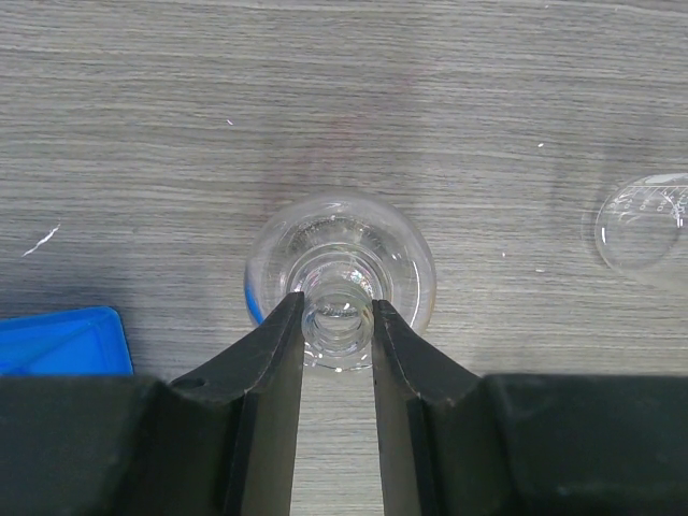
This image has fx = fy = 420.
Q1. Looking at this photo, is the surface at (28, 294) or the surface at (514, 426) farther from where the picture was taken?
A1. The surface at (28, 294)

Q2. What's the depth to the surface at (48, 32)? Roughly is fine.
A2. 19 centimeters

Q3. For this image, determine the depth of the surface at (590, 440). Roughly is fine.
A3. 3 centimeters

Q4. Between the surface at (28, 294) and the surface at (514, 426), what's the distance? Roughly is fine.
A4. 25 centimeters

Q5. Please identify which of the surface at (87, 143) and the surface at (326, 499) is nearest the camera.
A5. The surface at (87, 143)

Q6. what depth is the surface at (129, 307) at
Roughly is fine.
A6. 22 centimeters

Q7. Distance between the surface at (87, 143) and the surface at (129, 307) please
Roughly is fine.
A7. 8 centimeters

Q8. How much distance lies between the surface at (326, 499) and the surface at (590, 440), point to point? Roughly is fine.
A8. 24 centimeters

